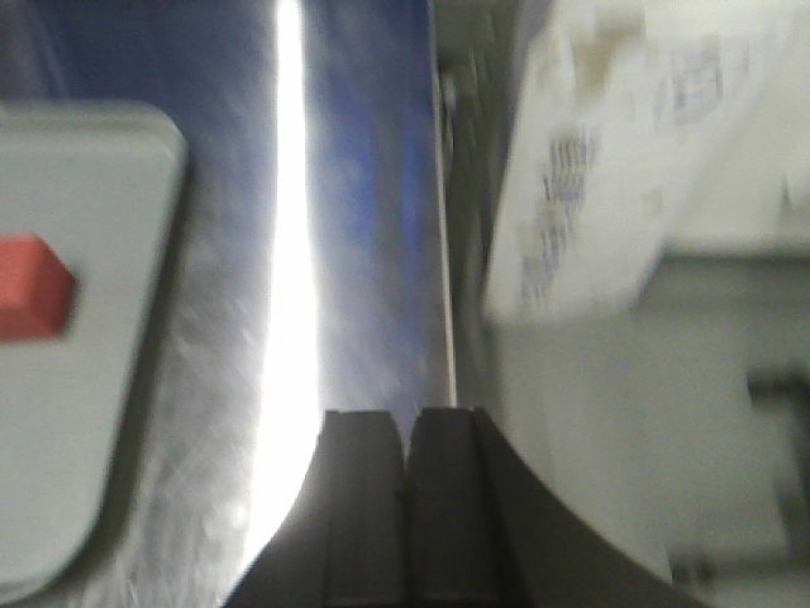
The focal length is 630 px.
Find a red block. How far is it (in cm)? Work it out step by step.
Pixel: (27, 289)
Opposite edges: (37, 237), (37, 338)
Apparent size = 338 − 237 = 101 px
Real size ≈ 4.3 cm
Distance = focal length × real size / apparent size = 630 × 4.3 / 101 = 26.8 cm
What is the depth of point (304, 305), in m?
0.29
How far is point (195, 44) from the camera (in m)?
0.40
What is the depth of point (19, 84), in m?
0.37
